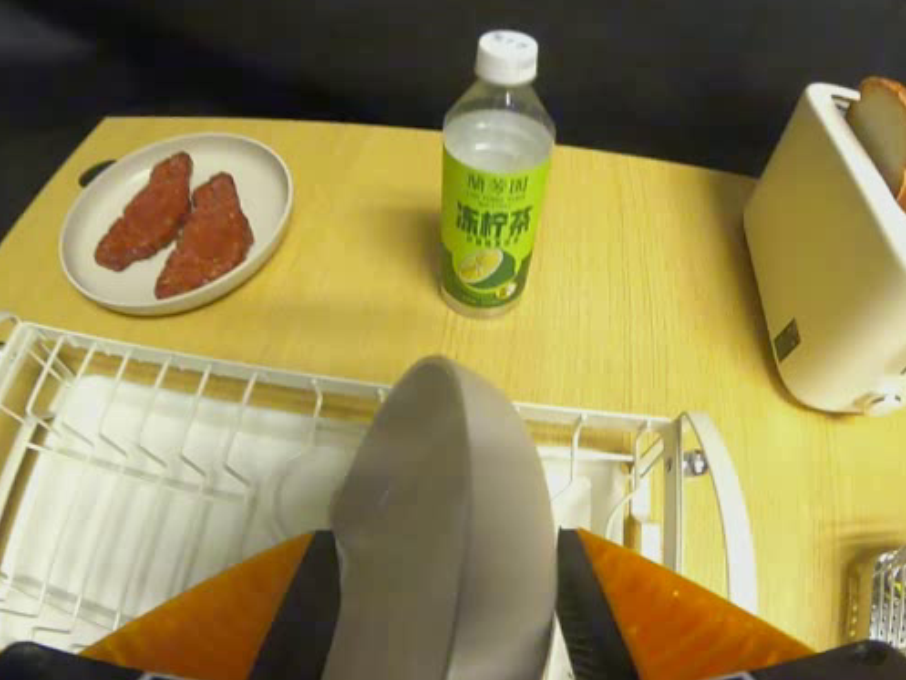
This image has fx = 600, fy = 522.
**distance camera the green-labelled bottle near (x=493, y=177)
I need it in millimetres. Format: JSON**
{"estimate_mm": 295}

**will need to grip the green-labelled bottle near (x=493, y=177), how wide is it
I need it in millimetres. Format: JSON**
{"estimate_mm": 57}

